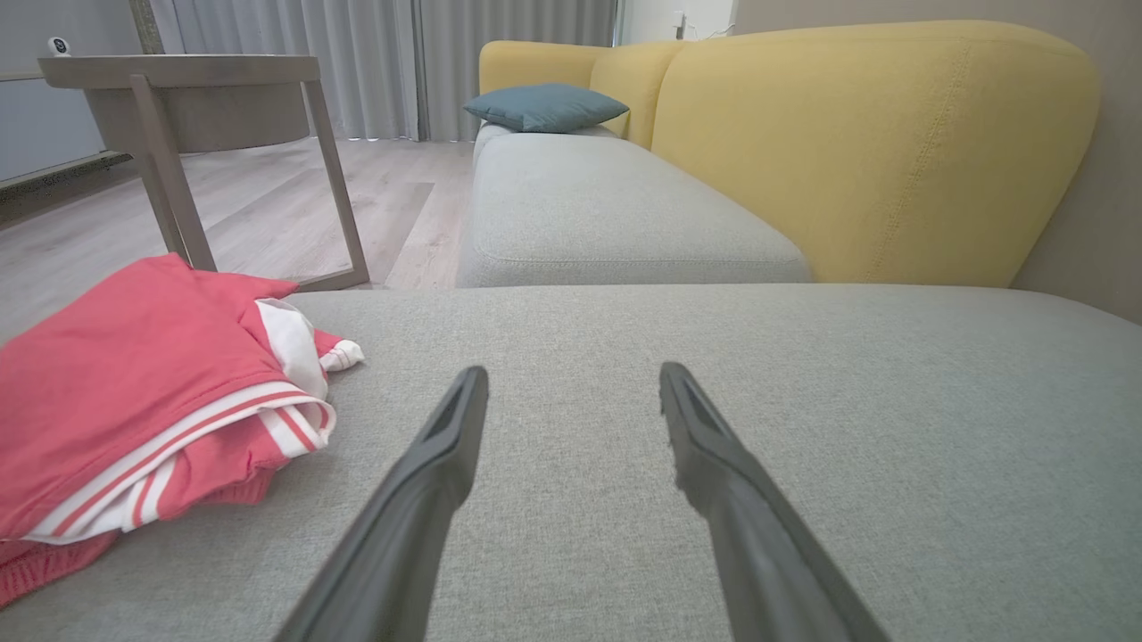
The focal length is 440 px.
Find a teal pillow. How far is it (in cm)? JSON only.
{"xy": [553, 108], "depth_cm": 157.7}
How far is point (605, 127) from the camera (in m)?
1.856
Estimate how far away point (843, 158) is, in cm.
68.0
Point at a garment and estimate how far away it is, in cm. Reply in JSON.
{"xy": [164, 386], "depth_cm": 20.4}
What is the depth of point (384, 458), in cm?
24.3
